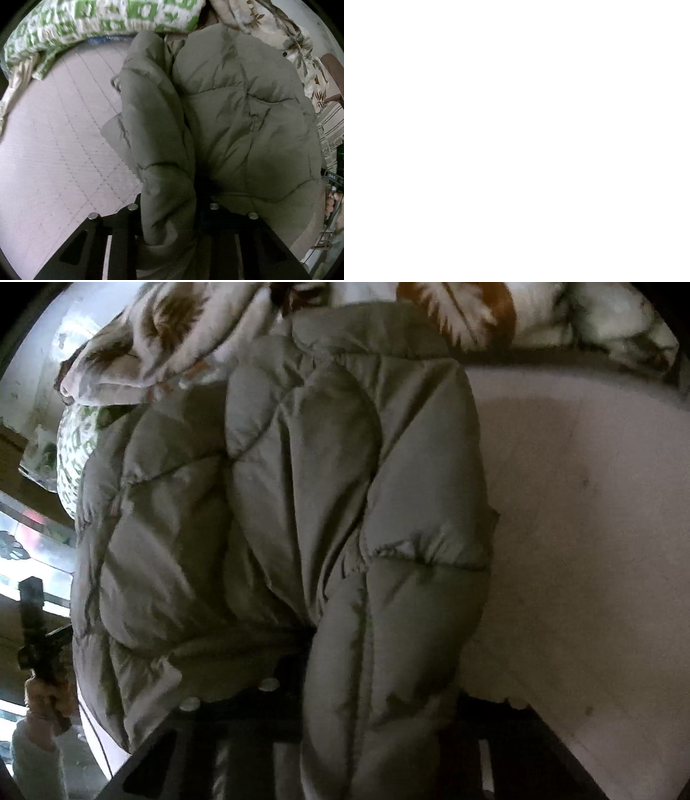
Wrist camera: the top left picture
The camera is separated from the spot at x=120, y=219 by 6.6 cm.
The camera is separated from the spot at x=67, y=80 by 16.1 cm.
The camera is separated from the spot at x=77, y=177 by 13.1 cm.
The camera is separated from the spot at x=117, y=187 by 14.1 cm.
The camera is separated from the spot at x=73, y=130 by 14.6 cm.
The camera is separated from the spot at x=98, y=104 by 16.6 cm.
